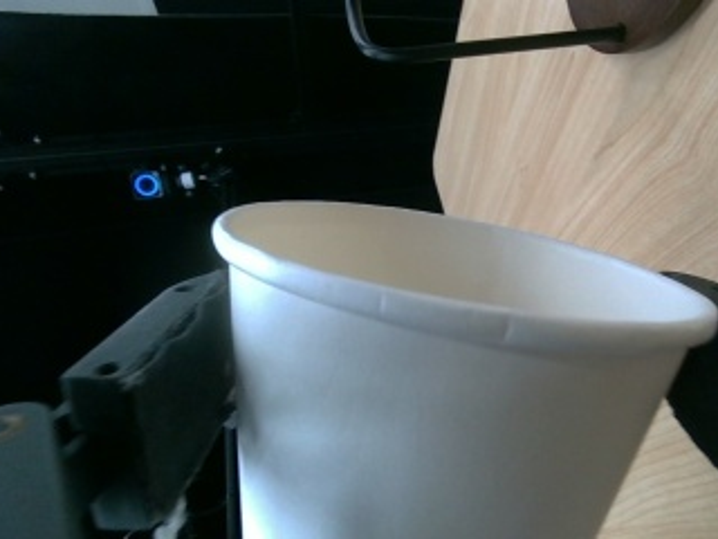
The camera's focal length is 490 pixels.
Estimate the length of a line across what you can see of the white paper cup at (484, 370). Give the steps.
Real size ≈ 5.8 cm
Endpoints: (238, 370), (676, 370)
Apparent size = 676 - 238 = 438 px
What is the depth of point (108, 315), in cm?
144.4
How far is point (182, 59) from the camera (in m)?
1.20
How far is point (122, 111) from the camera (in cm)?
127.2
